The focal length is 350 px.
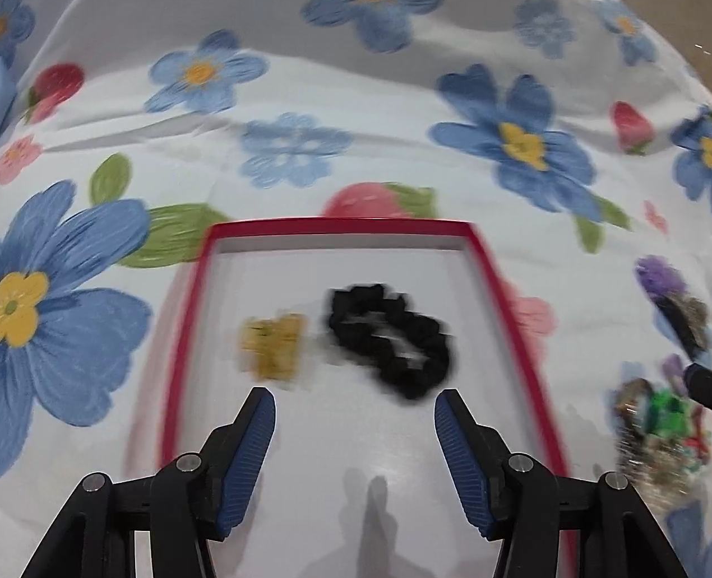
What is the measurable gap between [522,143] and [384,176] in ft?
0.812

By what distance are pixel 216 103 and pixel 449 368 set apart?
35.5 centimetres

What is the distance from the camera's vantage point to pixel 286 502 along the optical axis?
153mm

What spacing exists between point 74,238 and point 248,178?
0.579 ft

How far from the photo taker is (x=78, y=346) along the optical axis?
17.8cm

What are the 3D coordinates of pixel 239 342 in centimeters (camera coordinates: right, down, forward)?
(-7.6, 3.4, 21.3)

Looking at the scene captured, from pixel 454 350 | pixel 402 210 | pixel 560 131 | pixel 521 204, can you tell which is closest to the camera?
pixel 454 350

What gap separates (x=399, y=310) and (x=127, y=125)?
35.8cm

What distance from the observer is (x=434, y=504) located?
0.159 meters

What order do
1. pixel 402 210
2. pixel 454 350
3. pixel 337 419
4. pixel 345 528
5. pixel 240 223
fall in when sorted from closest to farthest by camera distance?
pixel 345 528 < pixel 337 419 < pixel 454 350 < pixel 240 223 < pixel 402 210

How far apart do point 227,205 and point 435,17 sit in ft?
1.176

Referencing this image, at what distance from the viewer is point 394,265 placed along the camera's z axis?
0.885 feet

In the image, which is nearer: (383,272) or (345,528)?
(345,528)

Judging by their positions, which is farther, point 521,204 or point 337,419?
point 521,204

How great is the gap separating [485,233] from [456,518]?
9.40 inches

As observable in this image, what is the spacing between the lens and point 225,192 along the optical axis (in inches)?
11.68

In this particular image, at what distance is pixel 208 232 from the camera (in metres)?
0.242

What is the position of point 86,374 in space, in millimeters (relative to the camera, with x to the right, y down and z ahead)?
(-175, 53, 169)

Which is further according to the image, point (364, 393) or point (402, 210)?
point (402, 210)

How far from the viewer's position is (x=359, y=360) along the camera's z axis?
215 millimetres

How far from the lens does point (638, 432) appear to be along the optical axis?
0.191 meters

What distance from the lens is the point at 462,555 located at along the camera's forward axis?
0.453 feet

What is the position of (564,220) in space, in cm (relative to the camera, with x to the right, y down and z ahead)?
(23.5, -8.1, 33.5)
